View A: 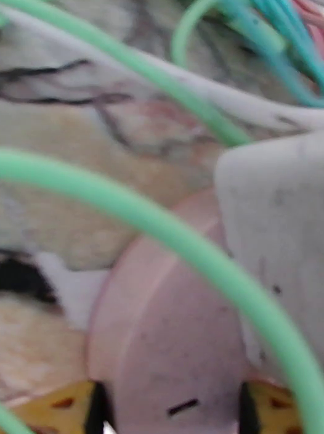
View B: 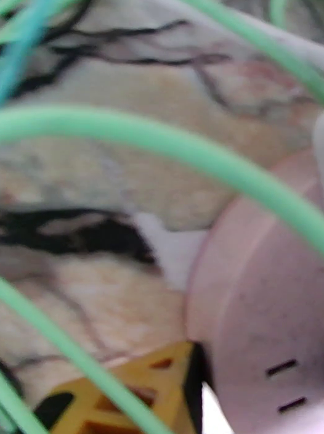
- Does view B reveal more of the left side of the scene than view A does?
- Yes.
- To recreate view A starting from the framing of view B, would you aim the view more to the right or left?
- Right.
